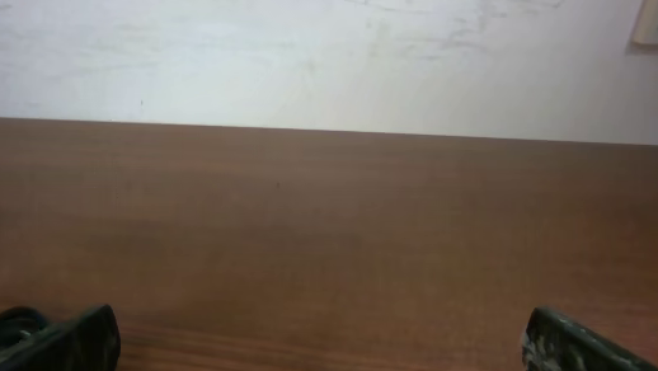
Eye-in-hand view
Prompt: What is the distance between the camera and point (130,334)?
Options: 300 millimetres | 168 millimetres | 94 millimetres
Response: 300 millimetres

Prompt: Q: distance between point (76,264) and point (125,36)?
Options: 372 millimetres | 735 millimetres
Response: 372 millimetres

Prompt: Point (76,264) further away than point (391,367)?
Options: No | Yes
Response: Yes

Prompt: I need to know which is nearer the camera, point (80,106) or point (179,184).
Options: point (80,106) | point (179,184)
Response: point (179,184)

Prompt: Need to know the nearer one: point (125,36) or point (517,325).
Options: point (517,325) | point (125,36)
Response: point (517,325)

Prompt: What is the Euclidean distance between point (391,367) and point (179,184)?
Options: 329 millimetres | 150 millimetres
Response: 329 millimetres

